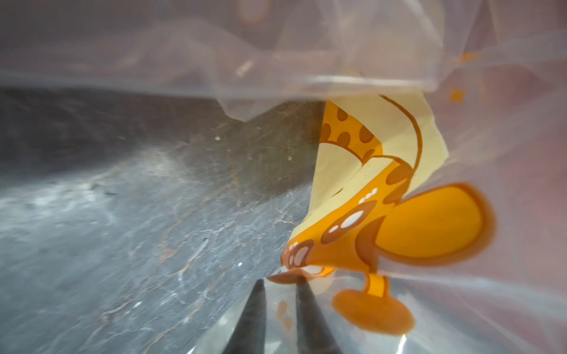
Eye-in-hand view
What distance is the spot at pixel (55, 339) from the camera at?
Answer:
Depth: 11.1 cm.
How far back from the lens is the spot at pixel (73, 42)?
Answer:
The camera is 7.5 cm from the spot at pixel (73, 42).
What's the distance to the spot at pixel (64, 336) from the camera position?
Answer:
Maybe 11.4 cm.
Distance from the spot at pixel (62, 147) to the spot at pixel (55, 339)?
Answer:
The distance is about 10.7 cm.
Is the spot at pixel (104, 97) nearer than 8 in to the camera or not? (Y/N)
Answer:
Y
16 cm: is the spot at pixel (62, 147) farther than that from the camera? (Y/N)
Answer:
N
